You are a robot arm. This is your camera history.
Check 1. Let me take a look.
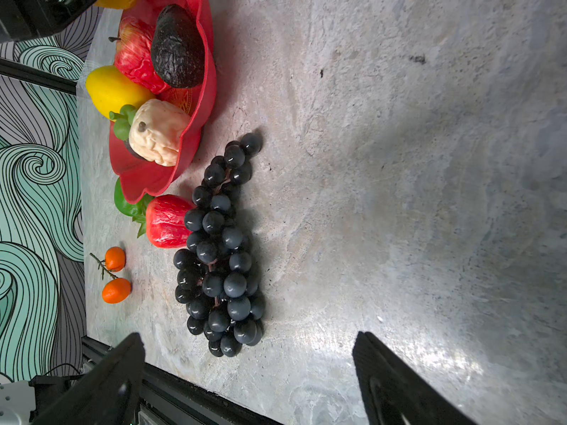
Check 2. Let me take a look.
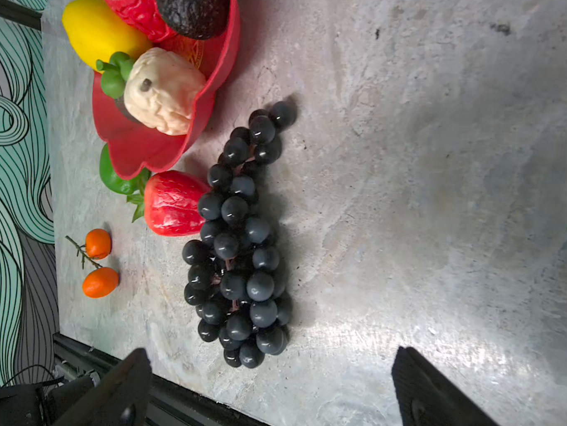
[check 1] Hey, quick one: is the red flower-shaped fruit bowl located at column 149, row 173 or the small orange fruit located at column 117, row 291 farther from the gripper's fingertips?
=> The small orange fruit
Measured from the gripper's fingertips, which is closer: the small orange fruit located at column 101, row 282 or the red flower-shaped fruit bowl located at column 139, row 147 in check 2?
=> The red flower-shaped fruit bowl
